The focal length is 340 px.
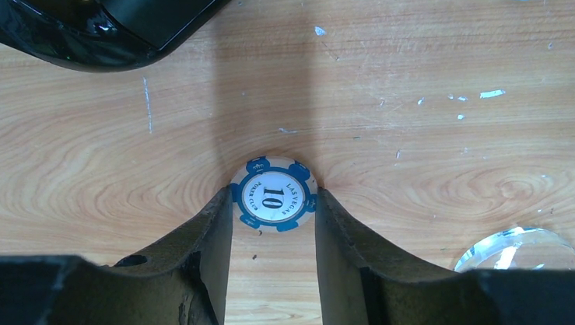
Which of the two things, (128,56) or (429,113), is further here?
(429,113)

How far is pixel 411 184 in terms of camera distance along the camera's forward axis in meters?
0.15

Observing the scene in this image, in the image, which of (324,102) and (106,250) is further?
(106,250)

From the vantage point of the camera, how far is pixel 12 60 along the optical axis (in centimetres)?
12.0

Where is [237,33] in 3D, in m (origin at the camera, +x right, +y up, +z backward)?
(-0.017, 0.045, -0.116)

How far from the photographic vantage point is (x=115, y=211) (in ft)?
0.51

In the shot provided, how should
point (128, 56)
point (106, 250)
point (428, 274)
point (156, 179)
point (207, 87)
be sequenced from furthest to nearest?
point (106, 250)
point (156, 179)
point (207, 87)
point (128, 56)
point (428, 274)

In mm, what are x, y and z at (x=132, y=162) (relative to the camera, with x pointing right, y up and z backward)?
(-67, 0, -142)

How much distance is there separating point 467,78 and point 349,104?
44mm

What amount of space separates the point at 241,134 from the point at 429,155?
7.9 cm

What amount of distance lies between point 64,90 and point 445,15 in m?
0.14

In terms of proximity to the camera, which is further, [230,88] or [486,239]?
[486,239]

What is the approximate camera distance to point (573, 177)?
14.8 cm

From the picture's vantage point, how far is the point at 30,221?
15.8 centimetres

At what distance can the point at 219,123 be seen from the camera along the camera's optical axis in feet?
0.44

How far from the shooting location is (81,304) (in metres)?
0.03

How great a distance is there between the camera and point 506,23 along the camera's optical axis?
0.12 metres

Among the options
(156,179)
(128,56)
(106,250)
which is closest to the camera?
(128,56)

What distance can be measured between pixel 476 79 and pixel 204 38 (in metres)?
0.10

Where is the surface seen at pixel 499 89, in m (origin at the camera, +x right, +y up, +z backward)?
(0.080, 0.028, -0.128)

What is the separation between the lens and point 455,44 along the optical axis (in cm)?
11.9

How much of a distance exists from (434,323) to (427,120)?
0.340ft

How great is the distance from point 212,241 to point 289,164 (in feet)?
0.20
